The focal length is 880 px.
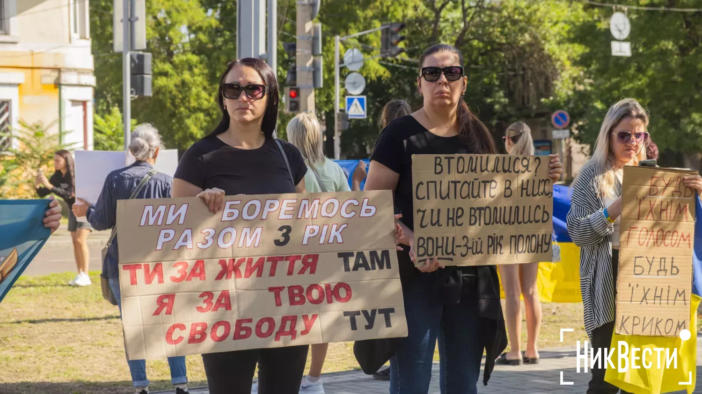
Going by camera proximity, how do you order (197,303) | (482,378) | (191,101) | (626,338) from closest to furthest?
(197,303), (626,338), (482,378), (191,101)

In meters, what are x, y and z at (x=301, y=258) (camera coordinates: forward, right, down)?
(3.71, -0.21, 0.26)

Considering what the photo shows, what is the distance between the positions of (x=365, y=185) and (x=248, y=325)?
839 millimetres

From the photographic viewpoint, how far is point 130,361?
6078 mm

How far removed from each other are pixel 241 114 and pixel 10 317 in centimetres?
686

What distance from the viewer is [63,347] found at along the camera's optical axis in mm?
7918

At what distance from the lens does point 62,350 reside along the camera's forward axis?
782cm

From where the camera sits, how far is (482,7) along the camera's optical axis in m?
40.8

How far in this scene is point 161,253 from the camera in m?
3.52

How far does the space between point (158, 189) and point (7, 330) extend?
3445 mm

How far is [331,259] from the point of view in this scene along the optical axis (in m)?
3.77

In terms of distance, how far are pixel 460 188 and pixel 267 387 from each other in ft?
3.97

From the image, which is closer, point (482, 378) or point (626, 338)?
point (626, 338)

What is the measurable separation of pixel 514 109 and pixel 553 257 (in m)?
36.8

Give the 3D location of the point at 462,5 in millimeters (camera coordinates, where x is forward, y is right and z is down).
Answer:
(39719, 5011, -8594)

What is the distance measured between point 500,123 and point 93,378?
39.5 meters

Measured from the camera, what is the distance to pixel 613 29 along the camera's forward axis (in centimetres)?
2534

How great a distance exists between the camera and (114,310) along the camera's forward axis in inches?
396

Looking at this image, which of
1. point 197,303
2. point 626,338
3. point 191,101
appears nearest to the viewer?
point 197,303

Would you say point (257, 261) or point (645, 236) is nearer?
point (257, 261)

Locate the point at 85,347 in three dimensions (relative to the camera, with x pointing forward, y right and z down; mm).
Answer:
(7934, -2378, 1351)

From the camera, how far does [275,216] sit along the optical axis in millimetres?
3703
